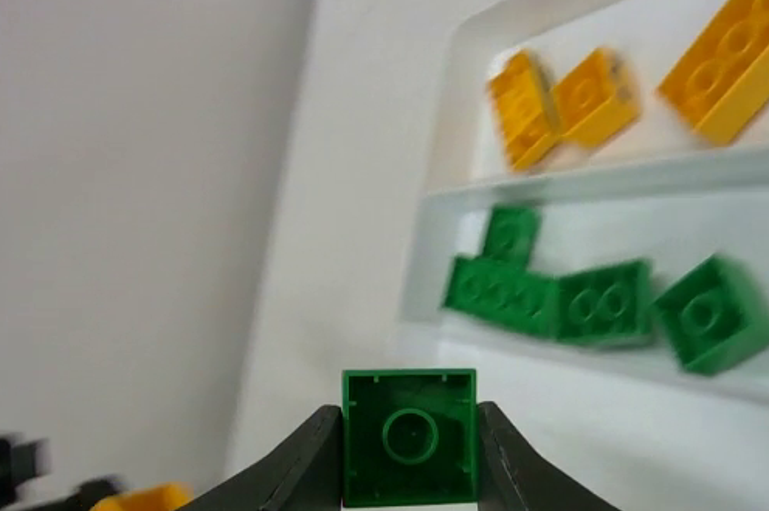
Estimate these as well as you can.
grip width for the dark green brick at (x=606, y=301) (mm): 34
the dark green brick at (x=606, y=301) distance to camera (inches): 9.9
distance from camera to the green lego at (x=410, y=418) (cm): 13.9
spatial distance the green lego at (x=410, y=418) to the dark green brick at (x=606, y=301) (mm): 140
